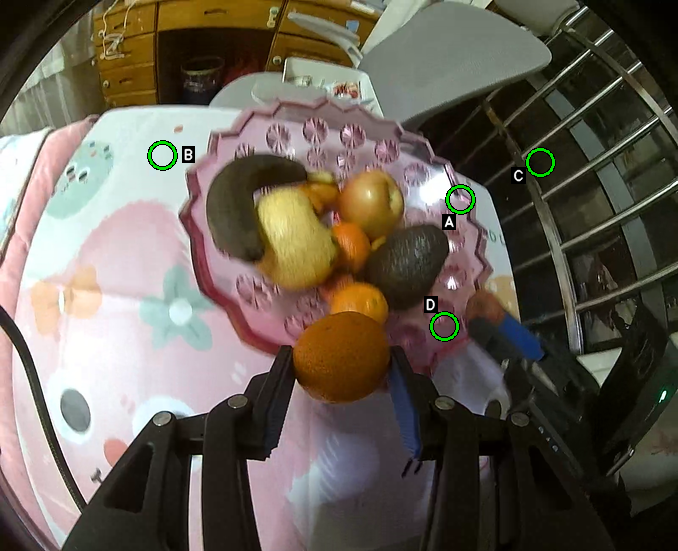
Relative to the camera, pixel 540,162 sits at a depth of 38.5 cm.
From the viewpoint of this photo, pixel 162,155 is 21.3 cm away.
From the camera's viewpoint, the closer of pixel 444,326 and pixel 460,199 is pixel 444,326.
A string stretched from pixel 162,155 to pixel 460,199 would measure 33.3 cm.
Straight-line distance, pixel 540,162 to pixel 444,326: 49.7 cm.
